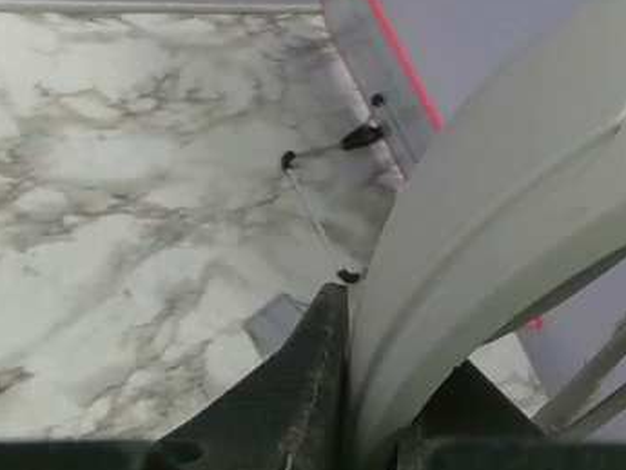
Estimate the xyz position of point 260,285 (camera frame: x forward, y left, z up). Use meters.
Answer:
(0.779, 0.048, -0.048)

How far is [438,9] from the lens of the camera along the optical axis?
1001mm

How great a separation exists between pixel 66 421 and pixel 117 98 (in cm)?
31.2

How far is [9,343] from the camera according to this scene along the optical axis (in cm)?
62.8

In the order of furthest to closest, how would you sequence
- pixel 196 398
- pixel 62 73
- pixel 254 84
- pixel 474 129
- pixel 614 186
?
pixel 254 84 > pixel 62 73 > pixel 196 398 > pixel 474 129 > pixel 614 186

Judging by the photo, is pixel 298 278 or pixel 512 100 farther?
pixel 298 278

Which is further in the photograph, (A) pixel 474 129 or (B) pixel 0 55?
(B) pixel 0 55

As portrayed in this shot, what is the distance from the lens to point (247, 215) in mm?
808

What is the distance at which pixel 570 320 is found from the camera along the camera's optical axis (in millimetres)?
939

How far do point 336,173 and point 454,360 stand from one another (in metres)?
0.827

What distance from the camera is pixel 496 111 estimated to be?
88mm

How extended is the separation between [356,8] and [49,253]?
0.345 meters

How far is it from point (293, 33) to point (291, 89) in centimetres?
9.1

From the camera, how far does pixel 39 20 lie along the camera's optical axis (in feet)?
2.519

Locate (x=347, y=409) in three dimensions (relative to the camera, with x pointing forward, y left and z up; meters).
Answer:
(0.092, -0.004, -0.020)

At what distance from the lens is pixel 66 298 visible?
0.667 meters

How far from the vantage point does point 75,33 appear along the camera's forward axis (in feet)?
2.577

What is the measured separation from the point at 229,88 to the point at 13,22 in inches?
8.68

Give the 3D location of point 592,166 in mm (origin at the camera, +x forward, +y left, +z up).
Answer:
(72, -27, 7)

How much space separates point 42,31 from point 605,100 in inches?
30.20

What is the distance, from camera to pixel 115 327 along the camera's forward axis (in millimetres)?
680

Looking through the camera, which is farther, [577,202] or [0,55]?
[0,55]

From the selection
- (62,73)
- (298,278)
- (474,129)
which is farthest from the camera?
(298,278)
